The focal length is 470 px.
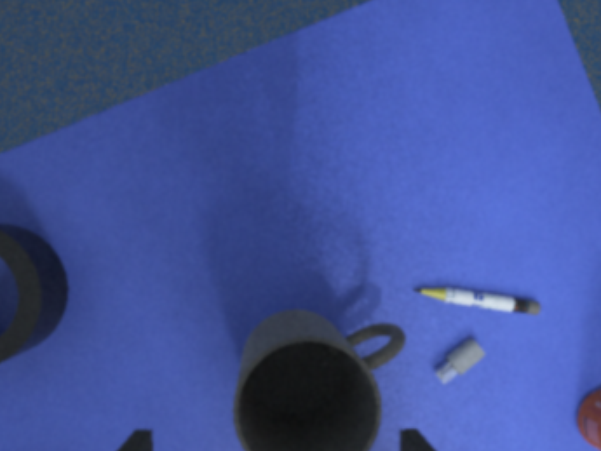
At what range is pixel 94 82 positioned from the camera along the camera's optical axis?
1.263m

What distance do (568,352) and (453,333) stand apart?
4.03 inches

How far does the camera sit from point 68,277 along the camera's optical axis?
38.1 cm

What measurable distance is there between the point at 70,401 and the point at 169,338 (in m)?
0.097

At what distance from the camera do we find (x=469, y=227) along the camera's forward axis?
409 millimetres

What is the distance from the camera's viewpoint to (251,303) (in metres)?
0.392

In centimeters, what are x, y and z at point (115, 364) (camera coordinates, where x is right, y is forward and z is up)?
(-15.3, 38.1, -11.6)

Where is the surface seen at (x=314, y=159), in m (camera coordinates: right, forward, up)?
(0.011, 0.400, 0.054)

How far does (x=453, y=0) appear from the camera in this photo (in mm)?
414

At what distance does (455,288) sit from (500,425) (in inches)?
4.95

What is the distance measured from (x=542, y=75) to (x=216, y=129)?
278mm

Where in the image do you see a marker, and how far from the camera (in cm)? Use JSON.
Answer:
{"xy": [483, 300], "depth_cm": 39.5}

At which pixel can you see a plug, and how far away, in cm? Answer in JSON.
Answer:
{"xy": [460, 361], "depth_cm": 38.9}

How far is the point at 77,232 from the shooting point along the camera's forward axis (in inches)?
15.07

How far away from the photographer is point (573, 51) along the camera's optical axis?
16.57 inches

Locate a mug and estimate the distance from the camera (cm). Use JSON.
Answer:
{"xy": [309, 396], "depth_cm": 38.9}

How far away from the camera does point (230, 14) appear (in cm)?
129.8
